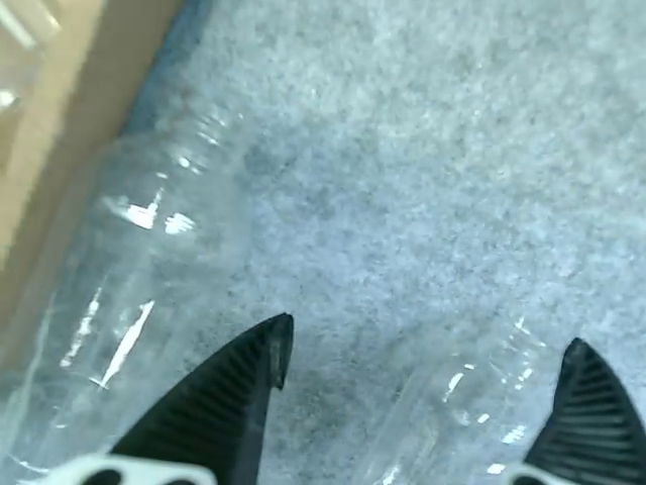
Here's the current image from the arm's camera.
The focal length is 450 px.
Prompt: Give the 3D distance separating the spot at pixel (573, 207) and the spot at pixel (59, 313). Round it.
Response: 0.16 m

Prompt: Is the spot at pixel (225, 312) nearer the camera than the spot at pixel (54, 140) is?
Response: No

Prompt: Tell which is farther away: the spot at pixel (356, 350) or the spot at pixel (6, 53).
Response: The spot at pixel (356, 350)

Prompt: How much is the distance from the spot at pixel (54, 140) to the spot at pixel (6, 53)? Round it.
Response: 0.05 m

Prompt: If I drew a straight line from the spot at pixel (38, 460) to the spot at pixel (225, 312), how long would it be? Round it.
Response: 0.10 m

Prompt: Work out whether the spot at pixel (38, 460) or the spot at pixel (573, 207) is the more distant one.
Response: The spot at pixel (38, 460)

